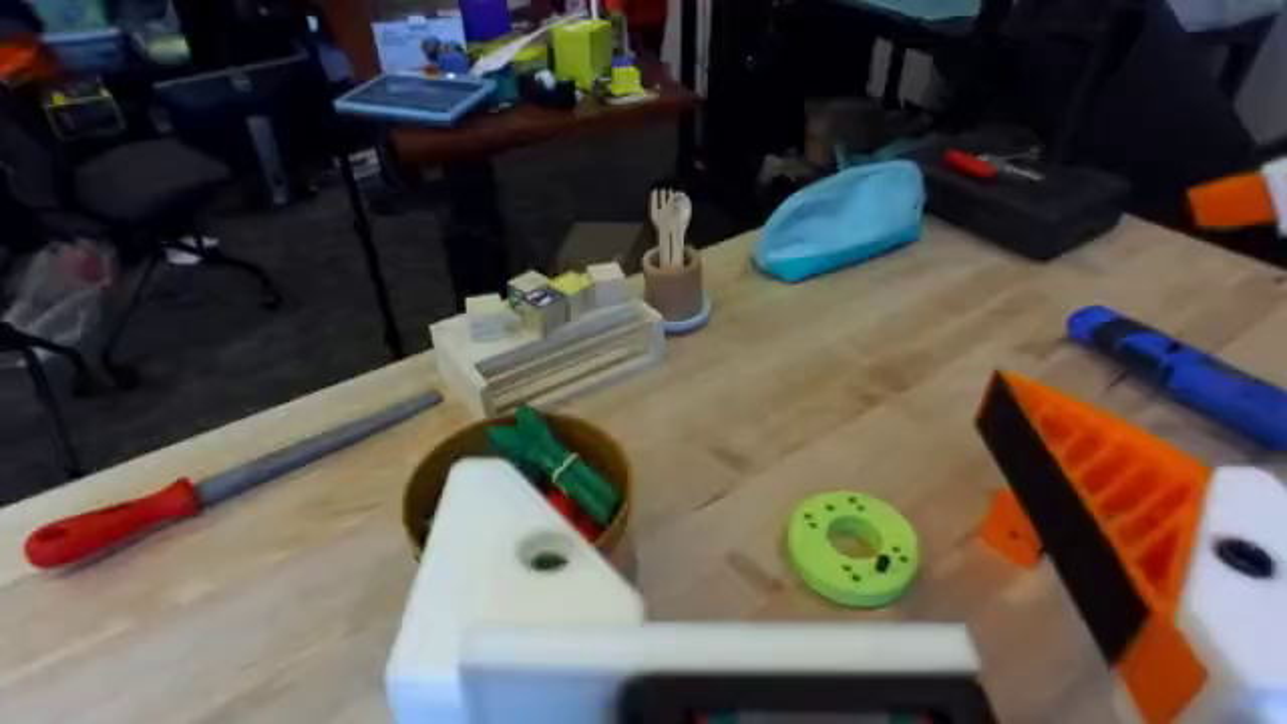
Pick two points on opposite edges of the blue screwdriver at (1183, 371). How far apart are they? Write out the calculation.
Real span ~ 4.6 cm
Endpoints: (1171, 396), (1195, 348)
Span in the image = sqrt((1195 - 1171)**2 + (396 - 348)**2) = 54 px
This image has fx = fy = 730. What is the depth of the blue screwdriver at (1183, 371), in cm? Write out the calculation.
Depth = focal length * real span / span in the image = 730 * 4.6 / 54 = 62.2 cm
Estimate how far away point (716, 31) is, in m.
2.440
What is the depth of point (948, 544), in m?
0.522
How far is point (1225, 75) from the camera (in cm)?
203.7
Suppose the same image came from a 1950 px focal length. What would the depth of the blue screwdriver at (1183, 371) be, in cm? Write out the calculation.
Depth = focal length * real span / span in the image = 1950 * 4.6 / 54 = 166.1 cm
